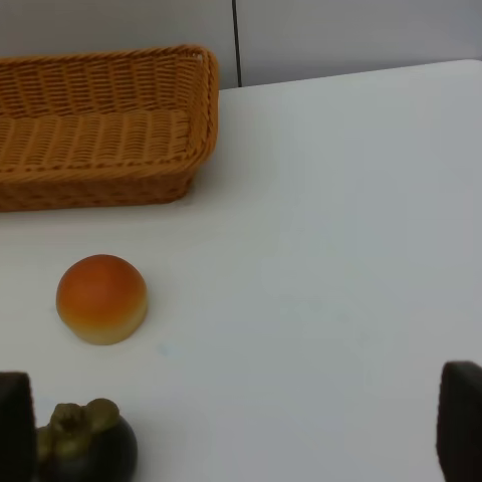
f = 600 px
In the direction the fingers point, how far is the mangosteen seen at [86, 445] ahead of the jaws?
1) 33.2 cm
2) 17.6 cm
2)
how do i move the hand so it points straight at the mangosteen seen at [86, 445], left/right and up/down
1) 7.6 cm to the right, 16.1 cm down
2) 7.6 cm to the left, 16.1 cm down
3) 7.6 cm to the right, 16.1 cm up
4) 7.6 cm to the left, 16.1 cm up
2)
